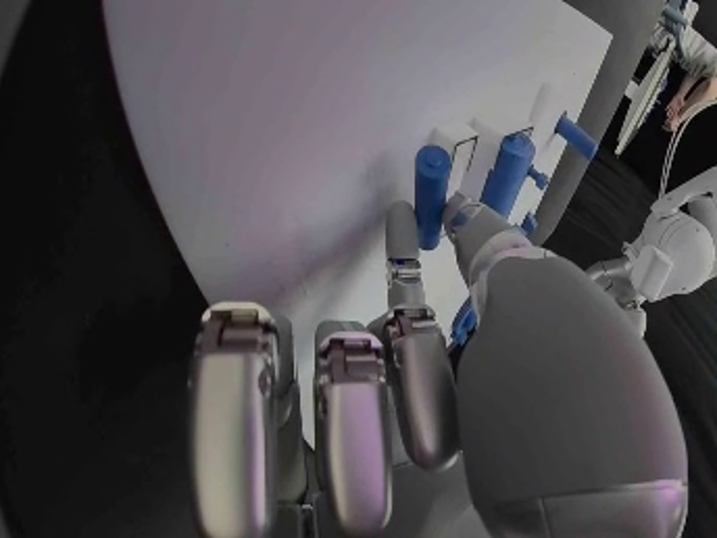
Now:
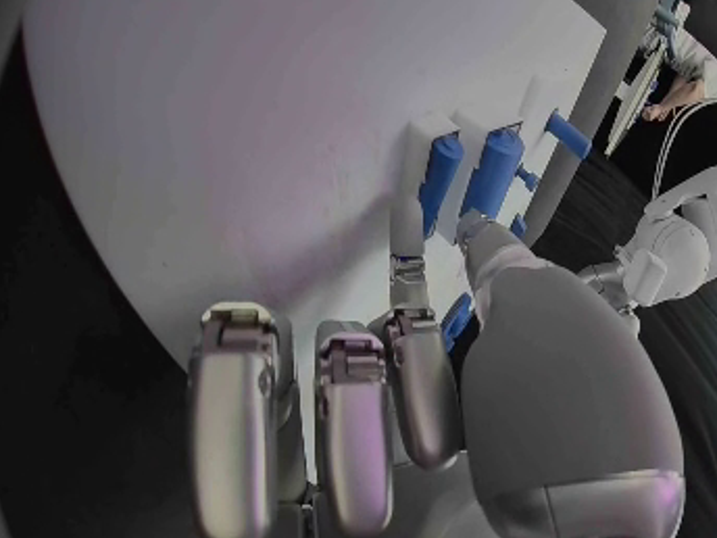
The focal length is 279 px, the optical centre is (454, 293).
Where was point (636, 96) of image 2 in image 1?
[646, 95]
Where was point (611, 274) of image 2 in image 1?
[619, 270]
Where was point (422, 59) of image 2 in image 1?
[445, 74]
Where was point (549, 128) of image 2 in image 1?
[558, 130]
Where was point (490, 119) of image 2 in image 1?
[505, 125]
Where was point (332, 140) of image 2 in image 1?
[370, 145]
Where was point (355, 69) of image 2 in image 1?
[391, 85]
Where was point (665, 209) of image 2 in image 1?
[671, 207]
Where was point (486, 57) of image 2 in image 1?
[500, 69]
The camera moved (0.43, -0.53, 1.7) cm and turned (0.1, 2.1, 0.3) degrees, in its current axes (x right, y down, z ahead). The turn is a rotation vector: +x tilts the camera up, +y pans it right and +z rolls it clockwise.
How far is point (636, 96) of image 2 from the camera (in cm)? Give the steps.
Same point in image 1: (646, 95)
Lens distortion: too large to triangulate
Depth ~ 118.6 cm
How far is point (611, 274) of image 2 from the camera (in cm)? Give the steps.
Same point in image 1: (619, 270)
Lens distortion: too large to triangulate
Depth ~ 33.8 cm
